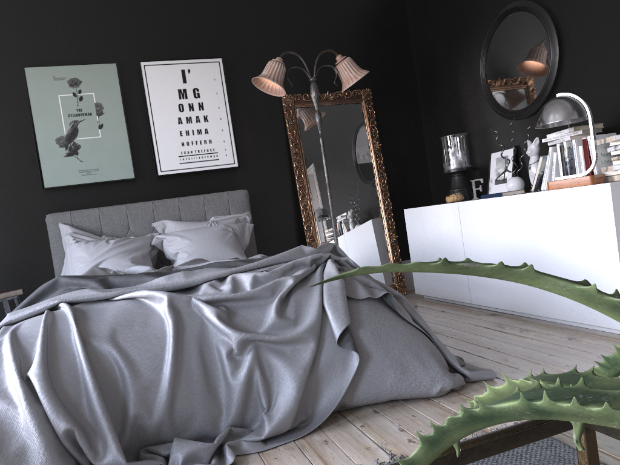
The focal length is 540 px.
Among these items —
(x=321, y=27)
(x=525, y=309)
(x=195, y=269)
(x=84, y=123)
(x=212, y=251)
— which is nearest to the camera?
(x=195, y=269)

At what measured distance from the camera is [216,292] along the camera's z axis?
2.68 meters

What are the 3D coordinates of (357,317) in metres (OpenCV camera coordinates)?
(0.23, 0.36, 2.61)

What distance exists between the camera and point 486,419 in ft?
0.74

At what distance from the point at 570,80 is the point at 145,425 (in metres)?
3.66

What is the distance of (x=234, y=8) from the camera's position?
17.3 feet

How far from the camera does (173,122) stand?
5.04 m

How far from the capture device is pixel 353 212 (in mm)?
5508

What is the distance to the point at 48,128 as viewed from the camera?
4708 mm

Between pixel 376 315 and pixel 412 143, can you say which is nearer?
pixel 376 315

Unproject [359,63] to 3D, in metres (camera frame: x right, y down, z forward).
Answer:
(0.53, -1.90, 5.68)

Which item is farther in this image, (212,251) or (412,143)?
(412,143)

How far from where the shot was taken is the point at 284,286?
2.64 meters

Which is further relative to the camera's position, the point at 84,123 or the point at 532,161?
the point at 84,123

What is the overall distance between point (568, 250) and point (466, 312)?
3.85 feet

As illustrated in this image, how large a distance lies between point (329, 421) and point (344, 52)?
4.25m

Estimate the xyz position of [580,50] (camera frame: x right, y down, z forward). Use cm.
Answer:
(191, -136, 380)

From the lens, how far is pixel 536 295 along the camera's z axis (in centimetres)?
366

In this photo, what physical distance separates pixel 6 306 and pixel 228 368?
2518mm

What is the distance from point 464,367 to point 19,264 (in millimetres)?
3847

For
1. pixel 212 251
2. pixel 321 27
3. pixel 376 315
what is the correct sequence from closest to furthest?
pixel 376 315 < pixel 212 251 < pixel 321 27

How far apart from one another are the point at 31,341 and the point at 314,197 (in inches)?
135

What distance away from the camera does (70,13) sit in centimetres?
481
